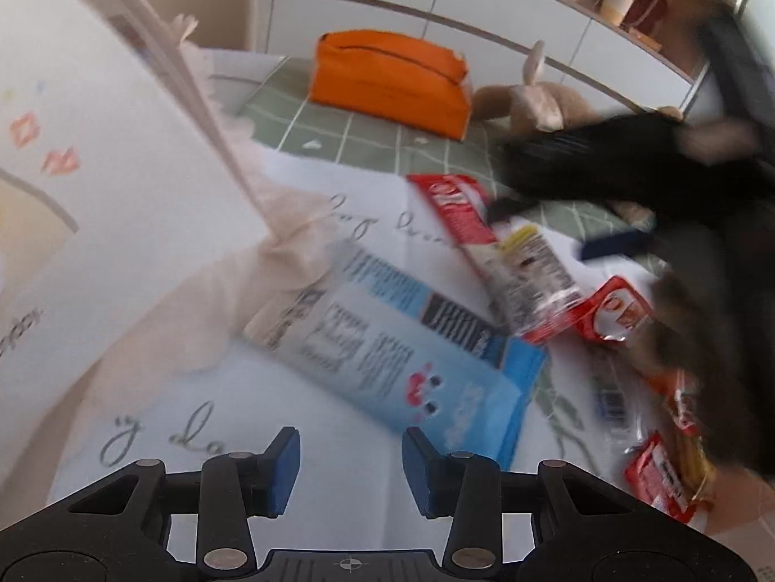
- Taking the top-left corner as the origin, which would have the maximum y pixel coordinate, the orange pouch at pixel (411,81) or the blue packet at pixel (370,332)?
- The blue packet.
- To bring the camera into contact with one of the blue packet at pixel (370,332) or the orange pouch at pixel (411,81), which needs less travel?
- The blue packet.
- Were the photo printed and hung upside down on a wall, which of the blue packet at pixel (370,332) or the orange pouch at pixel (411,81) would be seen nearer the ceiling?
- The blue packet.
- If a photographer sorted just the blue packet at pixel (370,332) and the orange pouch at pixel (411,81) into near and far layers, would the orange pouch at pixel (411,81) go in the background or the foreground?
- The background.
